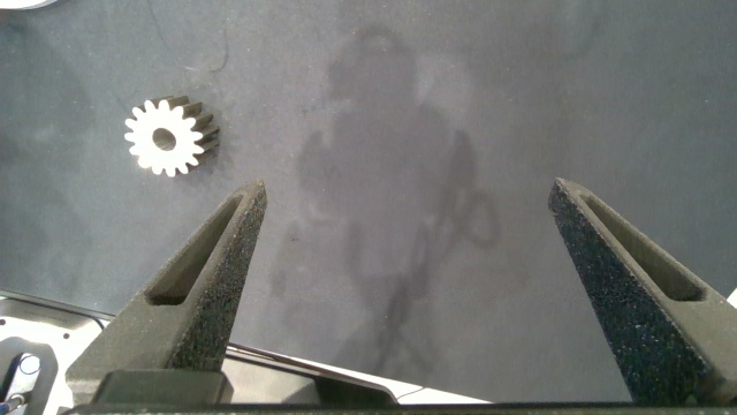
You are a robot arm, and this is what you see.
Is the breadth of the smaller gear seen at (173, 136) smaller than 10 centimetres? Yes.
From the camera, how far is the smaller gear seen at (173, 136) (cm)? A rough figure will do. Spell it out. Twenty-five centimetres.
